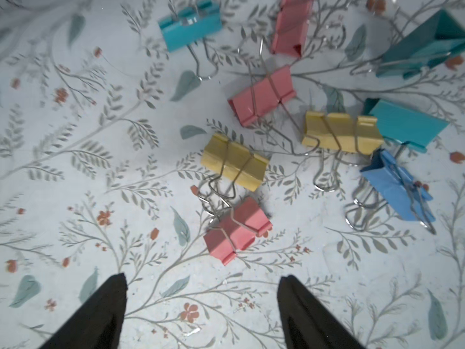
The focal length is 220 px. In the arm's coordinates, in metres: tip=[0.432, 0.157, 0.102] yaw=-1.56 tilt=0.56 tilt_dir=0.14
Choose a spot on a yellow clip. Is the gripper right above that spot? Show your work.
Yellow clip: at (251, 175)
Spot straight below the gripper: (213, 242)
Gap right in the picture ≈ 0.030 m
Gap up in the picture ≈ 0.048 m
Picture right, in the arm's axes = (cos(yaw), sin(yaw)) = (cos(-1.56), sin(-1.56)) = (0.011, -1.000)
Picture up, in the arm's axes = (-sin(yaw), cos(yaw)) = (1.000, 0.011)
Move = gap right × picture right + gap up × picture up = 0.030 × (0.011, -1.000) + 0.048 × (1.000, 0.011) = (0.048, -0.029) m
New position = tip + move = (0.432, 0.157) + (0.048, -0.029) = (0.480, 0.128) m
Distance to move = √(0.048² + (-0.029)²) = 0.056 m
Lined up (within 0.02 m)? 0.056 ≥ 0.02, so no
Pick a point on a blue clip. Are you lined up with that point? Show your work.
Blue clip: at (388, 177)
Spot straight below the gripper: (213, 242)
Gap right in the picture ≈ 0.127 m
Gap up in the picture ≈ 0.047 m
Picture right, in the arm's axes = (cos(yaw), sin(yaw)) = (cos(-1.56), sin(-1.56)) = (0.011, -1.000)
Picture up, in the arm's axes = (-sin(yaw), cos(yaw)) = (1.000, 0.011)
Move = gap right × picture right + gap up × picture up = 0.127 × (0.011, -1.000) + 0.047 × (1.000, 0.011) = (0.048, -0.126) m
New position = tip + move = (0.432, 0.157) + (0.048, -0.126) = (0.480, 0.031) m
Distance to move = √(0.048² + (-0.126)²) = 0.135 m
Lined up (within 0.02 m)? 0.135 ≥ 0.02, so no
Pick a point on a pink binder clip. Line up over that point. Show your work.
Pink binder clip: at (245, 224)
Spot straight below the gripper: (213, 242)
Gap right in the picture ≈ 0.025 m
Gap up in the picture ≈ 0.013 m
Picture right, in the arm's axes = (cos(yaw), sin(yaw)) = (cos(-1.56), sin(-1.56)) = (0.011, -1.000)
Picture up, in the arm's axes = (-sin(yaw), cos(yaw)) = (1.000, 0.011)
Move = gap right × picture right + gap up × picture up = 0.025 × (0.011, -1.000) + 0.013 × (1.000, 0.011) = (0.013, -0.025) m
New position = tip + move = (0.432, 0.157) + (0.013, -0.025) = (0.445, 0.132) m
Distance to move = √(0.013² + (-0.025)²) = 0.028 m
Lined up already (within 0.02 m)? 0.028 ≥ 0.02, so no
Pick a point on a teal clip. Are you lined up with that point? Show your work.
Teal clip: at (403, 124)
Spot straight below the gripper: (213, 242)
Gap right in the picture ≈ 0.146 m
Gap up in the picture ≈ 0.084 m
Picture right, in the arm's axes = (cos(yaw), sin(yaw)) = (cos(-1.56), sin(-1.56)) = (0.011, -1.000)
Picture up, in the arm's axes = (-sin(yaw), cos(yaw)) = (1.000, 0.011)
Move = gap right × picture right + gap up × picture up = 0.146 × (0.011, -1.000) + 0.084 × (1.000, 0.011) = (0.086, -0.145) m
New position = tip + move = (0.432, 0.157) + (0.086, -0.145) = (0.518, 0.012) m
Distance to move = √(0.086² + (-0.145)²) = 0.169 m
Lined up (within 0.02 m)? 0.169 ≥ 0.02, so no
